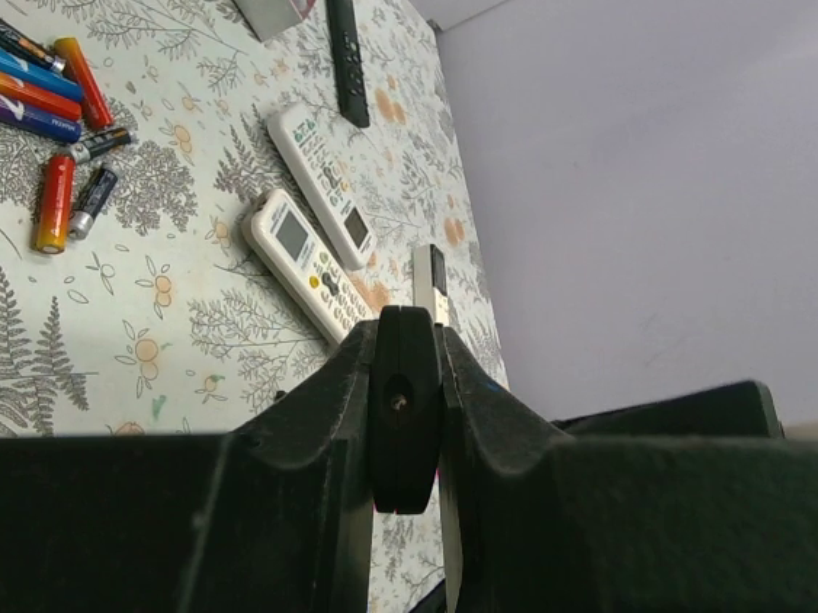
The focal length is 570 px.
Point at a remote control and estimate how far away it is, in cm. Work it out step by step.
Pixel: (297, 134)
Edges: (282, 110), (367, 259)
Size in pixels = √((367 − 282)² + (259 − 110)²) = 172 px
Physical size ≈ 12.9 cm
Distance from the camera = focal length × physical size / size in pixels = 570 × 12.9 / 172 = 42.8 cm
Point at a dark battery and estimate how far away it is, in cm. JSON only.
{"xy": [96, 195], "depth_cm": 25.8}
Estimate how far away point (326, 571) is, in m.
0.066
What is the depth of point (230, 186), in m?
0.359
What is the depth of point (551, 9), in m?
0.879
